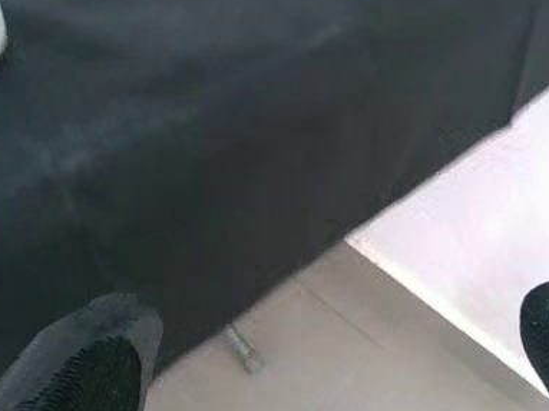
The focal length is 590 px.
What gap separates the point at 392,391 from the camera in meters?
0.880

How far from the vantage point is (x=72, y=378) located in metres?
0.071

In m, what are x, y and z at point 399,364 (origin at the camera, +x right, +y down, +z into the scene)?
(0.200, 0.257, 0.911)

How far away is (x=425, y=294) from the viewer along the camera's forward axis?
0.833 metres

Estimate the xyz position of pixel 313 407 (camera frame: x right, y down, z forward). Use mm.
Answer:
(58, 307, 861)

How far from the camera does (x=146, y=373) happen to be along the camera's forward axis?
9.3 centimetres

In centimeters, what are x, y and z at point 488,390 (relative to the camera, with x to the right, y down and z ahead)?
(33.9, 29.4, 88.8)

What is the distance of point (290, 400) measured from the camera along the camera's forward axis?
0.867 metres

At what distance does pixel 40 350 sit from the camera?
77 millimetres

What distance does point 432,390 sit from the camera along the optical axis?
2.894 ft

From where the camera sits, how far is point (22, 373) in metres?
0.072

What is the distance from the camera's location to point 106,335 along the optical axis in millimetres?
81
